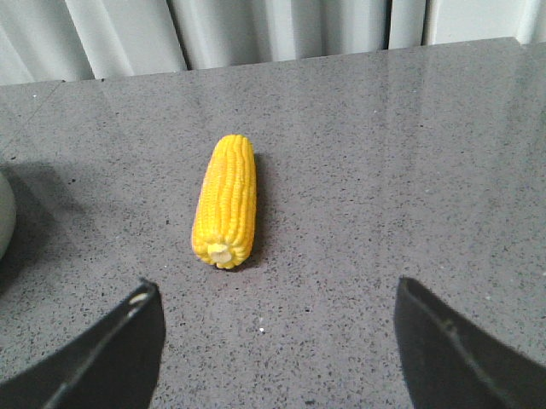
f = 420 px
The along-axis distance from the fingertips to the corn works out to 20 cm.
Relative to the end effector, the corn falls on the left.
